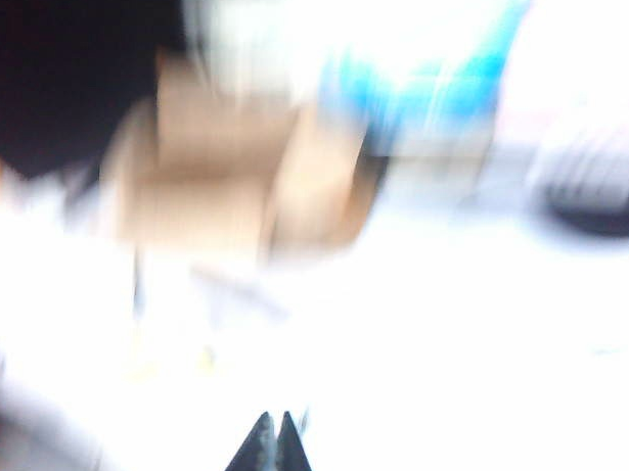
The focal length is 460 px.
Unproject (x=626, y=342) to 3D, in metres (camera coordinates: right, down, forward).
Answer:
(0.216, 0.074, 0.319)

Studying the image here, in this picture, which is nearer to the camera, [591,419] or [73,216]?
[591,419]

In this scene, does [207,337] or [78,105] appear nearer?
[207,337]

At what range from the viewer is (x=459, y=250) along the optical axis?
41.5 centimetres

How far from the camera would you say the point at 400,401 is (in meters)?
0.35

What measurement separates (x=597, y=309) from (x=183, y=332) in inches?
14.28

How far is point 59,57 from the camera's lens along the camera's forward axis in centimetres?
54.4

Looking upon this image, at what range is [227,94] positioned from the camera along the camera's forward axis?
0.45 m

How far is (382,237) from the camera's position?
45.7 centimetres

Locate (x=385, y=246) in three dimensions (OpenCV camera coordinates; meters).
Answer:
(0.068, 0.011, 0.448)

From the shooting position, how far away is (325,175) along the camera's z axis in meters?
0.37

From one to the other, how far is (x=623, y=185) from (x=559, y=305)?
0.12 m

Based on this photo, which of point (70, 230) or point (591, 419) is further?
point (70, 230)

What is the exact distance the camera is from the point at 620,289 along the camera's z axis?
34.4cm

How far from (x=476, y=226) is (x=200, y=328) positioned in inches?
11.06

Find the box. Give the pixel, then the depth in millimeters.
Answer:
(225, 187), 377 millimeters

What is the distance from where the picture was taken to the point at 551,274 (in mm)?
371

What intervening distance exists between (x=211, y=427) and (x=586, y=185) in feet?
1.24
